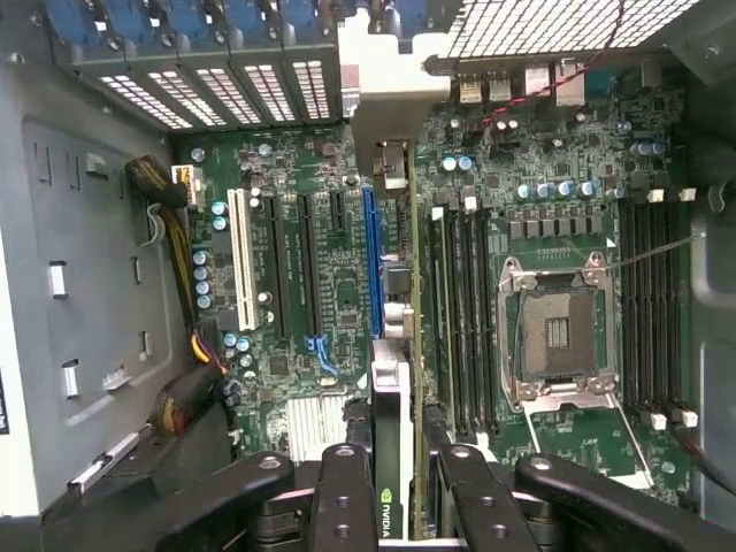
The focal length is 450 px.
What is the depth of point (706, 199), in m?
0.280
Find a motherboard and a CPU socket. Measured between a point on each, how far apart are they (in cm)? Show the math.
Motherboard: at (541, 198), depth ≈ 28.5 cm
CPU socket: at (556, 313), depth ≈ 29.2 cm
Difference across the image ≈ 7.4 cm
Depth difference = 29.2 − 28.5 = 0.7 cm
Straight-line distance = √(difference across the image² + depth difference²) = √(7.4² + 0.7²) = 7.4 cm
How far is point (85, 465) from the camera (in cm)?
17.4
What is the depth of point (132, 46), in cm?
17.1
